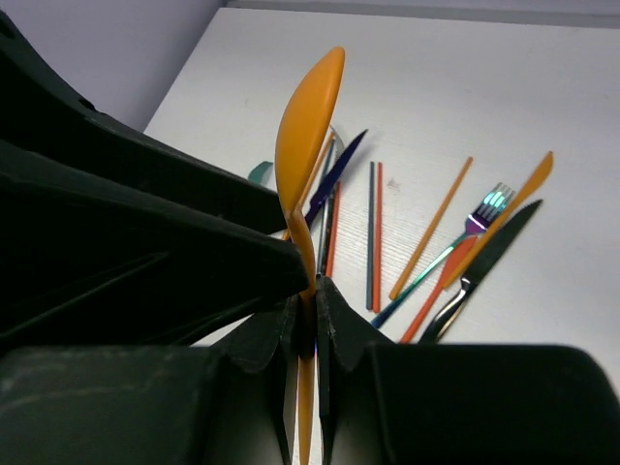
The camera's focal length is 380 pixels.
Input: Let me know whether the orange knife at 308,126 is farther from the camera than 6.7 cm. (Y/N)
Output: Y
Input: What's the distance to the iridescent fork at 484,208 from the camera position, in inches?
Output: 16.1
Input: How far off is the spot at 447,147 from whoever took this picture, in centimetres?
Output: 45.3
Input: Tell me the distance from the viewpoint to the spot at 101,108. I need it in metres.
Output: 0.657
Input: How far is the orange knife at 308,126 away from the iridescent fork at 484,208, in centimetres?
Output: 37.2
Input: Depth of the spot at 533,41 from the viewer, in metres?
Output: 0.459
